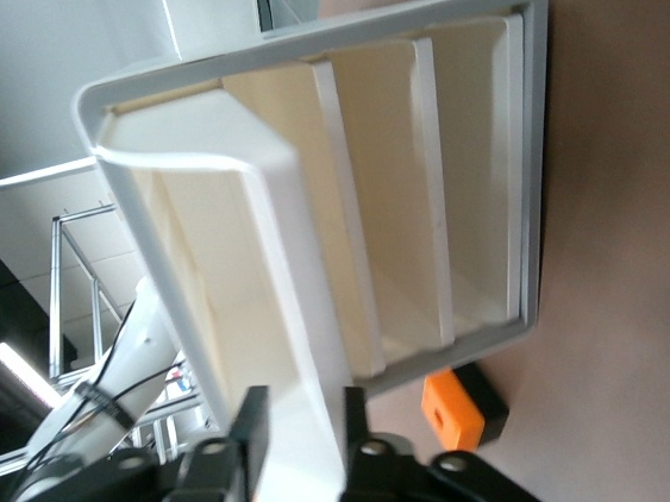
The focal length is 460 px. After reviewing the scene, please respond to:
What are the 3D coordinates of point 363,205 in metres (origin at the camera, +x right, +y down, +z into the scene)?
(0.021, -0.034, 0.344)

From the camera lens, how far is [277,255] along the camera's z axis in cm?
16.9

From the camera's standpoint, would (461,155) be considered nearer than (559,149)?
No

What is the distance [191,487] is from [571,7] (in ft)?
1.090

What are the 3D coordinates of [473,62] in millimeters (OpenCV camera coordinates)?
(95, -131, 320)

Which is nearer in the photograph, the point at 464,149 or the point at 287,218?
the point at 287,218

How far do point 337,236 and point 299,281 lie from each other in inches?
6.55

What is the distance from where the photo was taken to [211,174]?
326 millimetres

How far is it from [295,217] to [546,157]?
0.858 ft

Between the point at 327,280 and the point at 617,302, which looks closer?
the point at 327,280

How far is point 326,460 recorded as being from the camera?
0.247m

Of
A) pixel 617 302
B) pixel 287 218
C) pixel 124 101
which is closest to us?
pixel 287 218

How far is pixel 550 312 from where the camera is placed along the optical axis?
0.394m

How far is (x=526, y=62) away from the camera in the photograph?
0.312m

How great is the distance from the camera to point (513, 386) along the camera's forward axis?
0.487 meters

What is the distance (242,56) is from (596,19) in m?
0.211

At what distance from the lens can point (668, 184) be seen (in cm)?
26.2

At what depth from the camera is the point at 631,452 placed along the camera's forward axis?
34.9 centimetres

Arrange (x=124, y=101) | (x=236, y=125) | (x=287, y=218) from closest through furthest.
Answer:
(x=287, y=218)
(x=236, y=125)
(x=124, y=101)

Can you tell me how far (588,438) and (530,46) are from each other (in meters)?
0.322

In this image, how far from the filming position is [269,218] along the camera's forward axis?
0.526 ft

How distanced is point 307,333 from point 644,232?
0.233m

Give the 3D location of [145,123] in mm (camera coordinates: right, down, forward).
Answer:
(-94, -64, 229)
